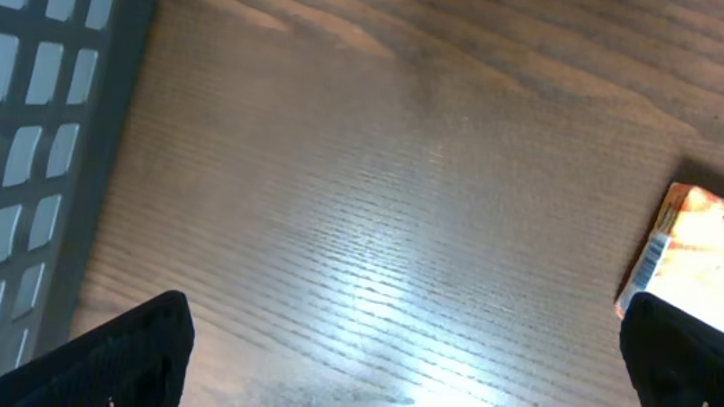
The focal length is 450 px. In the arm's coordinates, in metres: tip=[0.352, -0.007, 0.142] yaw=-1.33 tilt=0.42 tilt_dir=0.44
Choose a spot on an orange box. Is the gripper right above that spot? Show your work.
Orange box: at (716, 254)
Spot straight below the gripper: (425, 207)
Offset right in the image ≈ 0.132 m
Offset up in the image ≈ -0.014 m
Image right, in the arm's axes = (cos(yaw), sin(yaw)) = (cos(-1.33), sin(-1.33)) = (0.238, -0.971)
Image up, in the arm's axes = (-sin(yaw), cos(yaw)) = (0.971, 0.238)
Move = offset right × image right + offset up × image up = 0.132 × (0.238, -0.971) + (-0.014) × (0.971, 0.238) = (0.018, -0.132) m
New position = tip + move = (0.352, -0.007) + (0.018, -0.132) = (0.370, -0.139) m
Distance to move = √(0.018² + (-0.132)²) = 0.133 m
Lined up (within 0.02 m)? 0.133 ≥ 0.02, so no
